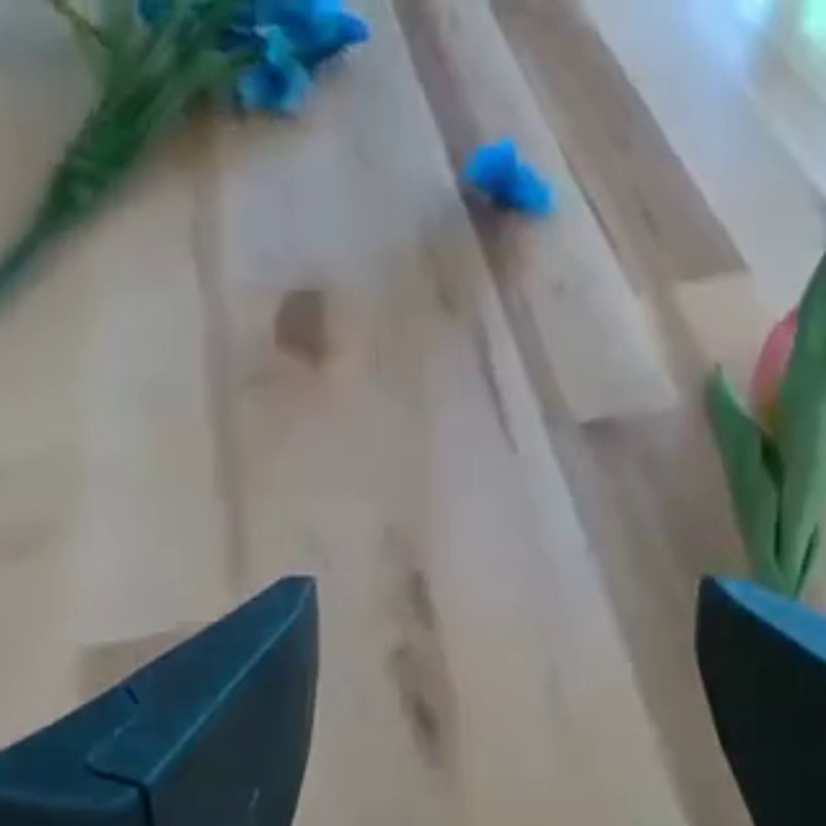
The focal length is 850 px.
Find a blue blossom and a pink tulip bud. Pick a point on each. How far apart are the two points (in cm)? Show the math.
Blue blossom: pixel (503, 179), depth ~ 30.3 cm
Pink tulip bud: pixel (778, 345), depth ~ 23.2 cm
Difference in the image plane ~ 10.0 cm
Depth difference = 30.3 - 23.2 = 7.1 cm
Straight-line distance = sqrt(difference in the image plane**2 + depth difference**2) = sqrt(10.0**2 + 7.1**2) = 12.3 cm
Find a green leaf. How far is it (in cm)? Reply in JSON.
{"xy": [824, 363], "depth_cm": 21.5}
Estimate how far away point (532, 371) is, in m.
0.263
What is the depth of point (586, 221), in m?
0.305
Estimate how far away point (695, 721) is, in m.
0.199
